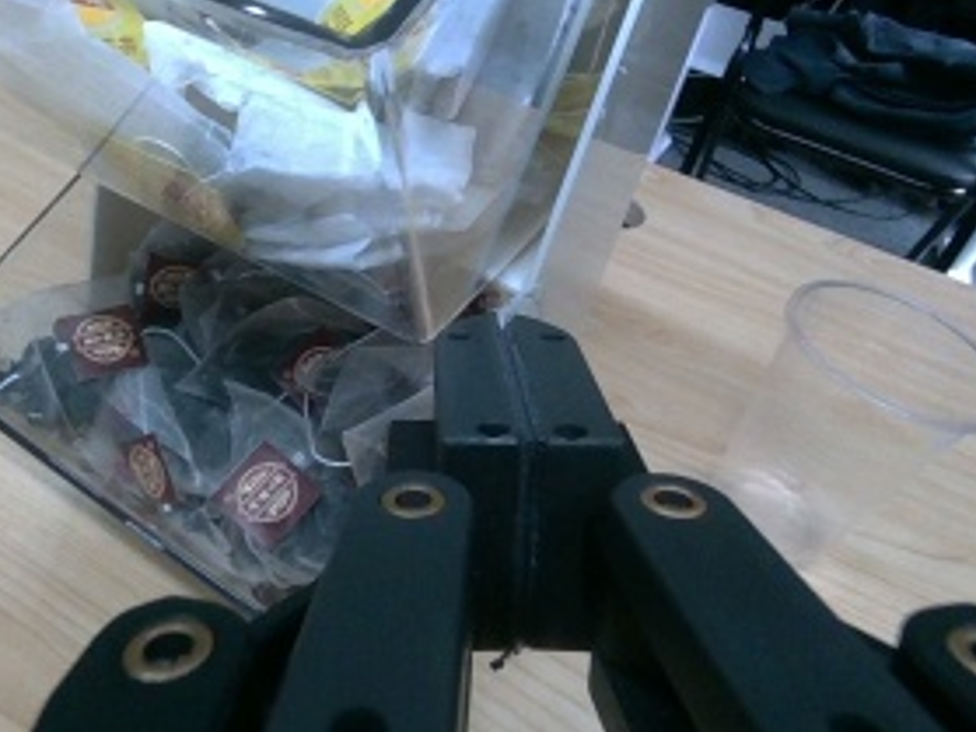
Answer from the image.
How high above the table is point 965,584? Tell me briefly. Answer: It's 0.0 inches up.
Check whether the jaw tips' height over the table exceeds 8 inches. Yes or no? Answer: no
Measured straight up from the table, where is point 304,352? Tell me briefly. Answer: Its height is 3.4 inches.
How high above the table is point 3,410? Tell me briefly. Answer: It's 2.7 inches up.
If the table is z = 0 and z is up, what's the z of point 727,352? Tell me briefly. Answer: Its height is 0.0 inches.
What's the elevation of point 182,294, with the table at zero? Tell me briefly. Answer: Its height is 3.2 inches.
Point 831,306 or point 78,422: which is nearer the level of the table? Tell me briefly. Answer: It's point 78,422.
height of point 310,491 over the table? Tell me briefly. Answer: It's 2.9 inches up.
